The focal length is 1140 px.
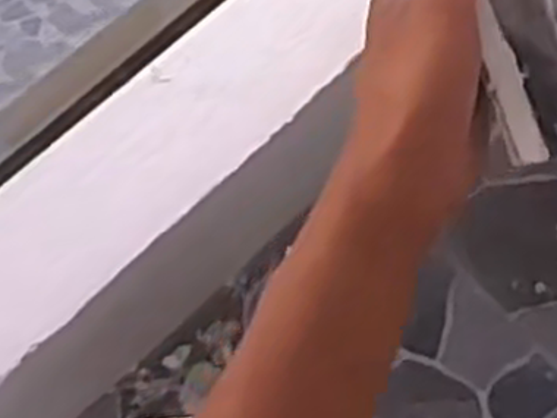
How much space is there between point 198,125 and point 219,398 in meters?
0.397

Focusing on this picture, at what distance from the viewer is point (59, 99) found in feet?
2.089

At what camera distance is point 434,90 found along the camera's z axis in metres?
0.444

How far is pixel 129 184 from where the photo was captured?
820 millimetres

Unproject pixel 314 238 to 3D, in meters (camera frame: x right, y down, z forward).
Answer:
(0.014, 0.011, 0.446)

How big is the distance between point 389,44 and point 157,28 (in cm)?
21.1

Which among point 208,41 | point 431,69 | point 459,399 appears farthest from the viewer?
point 459,399

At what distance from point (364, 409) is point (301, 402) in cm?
3.0

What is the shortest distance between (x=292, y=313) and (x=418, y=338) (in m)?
0.542

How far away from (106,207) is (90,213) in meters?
0.012

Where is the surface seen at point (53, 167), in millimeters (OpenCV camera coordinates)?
(-149, -28, 789)

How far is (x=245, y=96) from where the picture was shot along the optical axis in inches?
32.48

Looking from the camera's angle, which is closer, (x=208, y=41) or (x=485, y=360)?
(x=208, y=41)

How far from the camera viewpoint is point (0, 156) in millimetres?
640

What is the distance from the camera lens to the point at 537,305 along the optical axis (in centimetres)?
98.7

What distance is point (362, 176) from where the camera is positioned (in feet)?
1.451

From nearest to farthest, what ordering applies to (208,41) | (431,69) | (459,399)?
(431,69)
(208,41)
(459,399)

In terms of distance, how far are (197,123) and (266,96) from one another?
0.176 ft

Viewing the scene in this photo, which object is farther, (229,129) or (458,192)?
(229,129)

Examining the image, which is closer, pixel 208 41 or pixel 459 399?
pixel 208 41

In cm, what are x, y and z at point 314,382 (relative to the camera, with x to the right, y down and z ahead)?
(1.4, 6.7, 44.9)

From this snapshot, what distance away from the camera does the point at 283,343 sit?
0.444 meters

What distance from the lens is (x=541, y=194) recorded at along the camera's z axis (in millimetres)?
996
